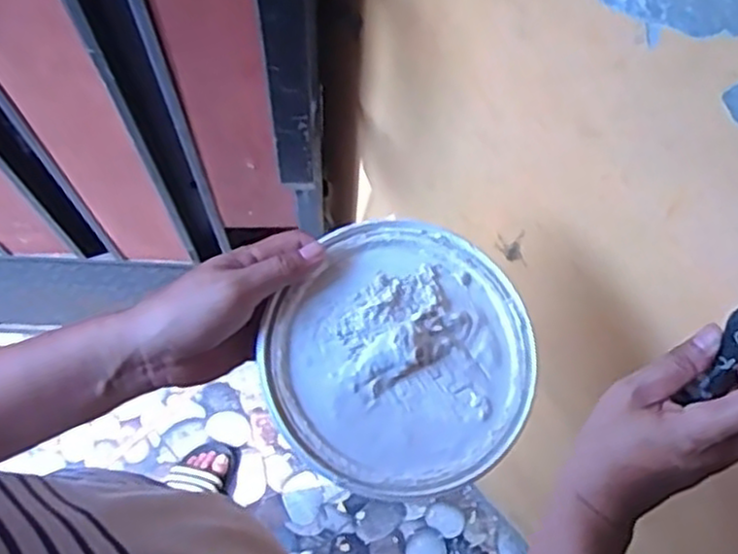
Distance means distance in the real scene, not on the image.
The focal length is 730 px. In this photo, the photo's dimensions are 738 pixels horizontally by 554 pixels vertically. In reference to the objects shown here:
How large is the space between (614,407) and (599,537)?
0.078m

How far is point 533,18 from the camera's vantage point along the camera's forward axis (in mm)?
458

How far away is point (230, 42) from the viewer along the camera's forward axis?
65.8 centimetres

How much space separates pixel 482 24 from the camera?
1.664 feet

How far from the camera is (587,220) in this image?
0.551m

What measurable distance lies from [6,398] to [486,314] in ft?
1.027

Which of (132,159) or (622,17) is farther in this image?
(132,159)

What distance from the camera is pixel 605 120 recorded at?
1.485 feet

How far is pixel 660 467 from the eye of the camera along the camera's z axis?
424mm

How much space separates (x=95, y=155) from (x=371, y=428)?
1.805ft

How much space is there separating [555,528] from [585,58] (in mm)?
284

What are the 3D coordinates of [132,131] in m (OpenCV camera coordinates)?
(-0.258, -0.159, 0.802)

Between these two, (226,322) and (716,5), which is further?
(226,322)

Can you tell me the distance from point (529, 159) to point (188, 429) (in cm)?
119.1

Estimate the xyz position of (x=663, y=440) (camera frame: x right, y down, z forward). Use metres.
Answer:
(0.170, 0.094, 0.424)

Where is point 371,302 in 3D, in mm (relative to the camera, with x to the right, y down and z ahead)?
(2, 17, 484)

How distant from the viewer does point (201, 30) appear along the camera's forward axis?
637 mm

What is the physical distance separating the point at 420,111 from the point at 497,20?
174 mm

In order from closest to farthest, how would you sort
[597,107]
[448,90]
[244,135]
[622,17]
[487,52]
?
[622,17] < [597,107] < [487,52] < [448,90] < [244,135]

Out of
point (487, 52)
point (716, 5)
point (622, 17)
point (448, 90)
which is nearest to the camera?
point (716, 5)

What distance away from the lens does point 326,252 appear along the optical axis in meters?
0.493

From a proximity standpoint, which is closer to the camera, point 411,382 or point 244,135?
point 411,382

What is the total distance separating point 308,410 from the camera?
0.465m
